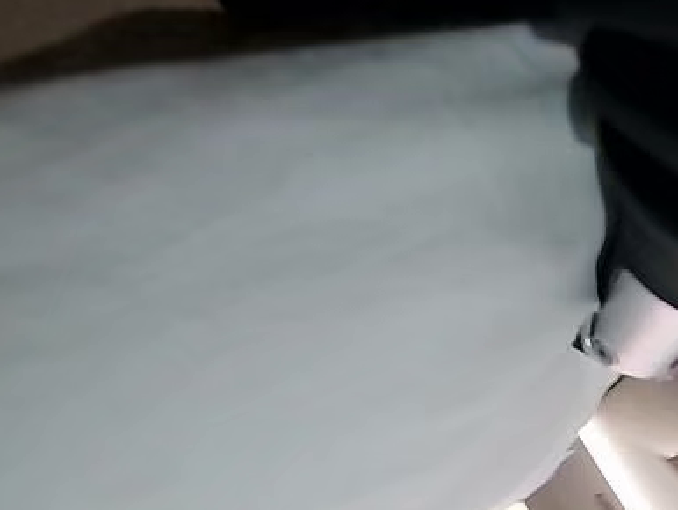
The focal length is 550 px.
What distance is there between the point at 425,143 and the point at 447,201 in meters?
0.014

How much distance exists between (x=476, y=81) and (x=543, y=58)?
0.047 ft

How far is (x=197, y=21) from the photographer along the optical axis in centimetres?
11.8

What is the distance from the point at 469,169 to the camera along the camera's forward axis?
119mm

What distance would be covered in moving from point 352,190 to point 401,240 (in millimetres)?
17

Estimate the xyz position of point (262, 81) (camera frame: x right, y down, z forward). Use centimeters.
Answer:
(-1.5, -3.5, 12.4)

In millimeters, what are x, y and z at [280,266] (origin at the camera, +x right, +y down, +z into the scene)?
(-14, 3, 141)

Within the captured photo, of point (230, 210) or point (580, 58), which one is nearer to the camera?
point (580, 58)

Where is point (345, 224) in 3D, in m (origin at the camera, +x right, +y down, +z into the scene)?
(0.002, -0.006, 0.118)

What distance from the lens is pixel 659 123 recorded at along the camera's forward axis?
3.27 inches

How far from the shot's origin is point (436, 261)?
5.09 inches

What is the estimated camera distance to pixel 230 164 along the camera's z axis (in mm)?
138

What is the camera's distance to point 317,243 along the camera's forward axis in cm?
12.1

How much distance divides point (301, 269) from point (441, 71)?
2.25 inches

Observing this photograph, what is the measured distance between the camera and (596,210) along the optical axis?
13.5cm

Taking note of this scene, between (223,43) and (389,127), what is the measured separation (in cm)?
5.2

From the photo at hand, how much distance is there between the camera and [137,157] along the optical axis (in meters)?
0.153

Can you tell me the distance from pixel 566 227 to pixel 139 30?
117mm

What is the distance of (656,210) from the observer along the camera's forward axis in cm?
9.8
